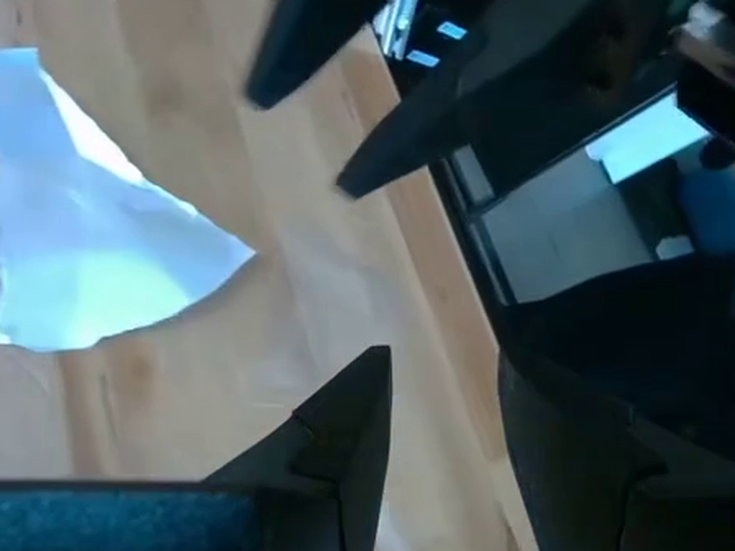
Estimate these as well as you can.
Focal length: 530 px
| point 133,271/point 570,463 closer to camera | point 570,463 |
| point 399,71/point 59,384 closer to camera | point 59,384 |
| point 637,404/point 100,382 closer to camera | point 100,382 |
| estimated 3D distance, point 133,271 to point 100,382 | 0.041 meters |
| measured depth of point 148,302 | 0.190 meters |
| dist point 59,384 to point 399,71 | 0.302 meters |
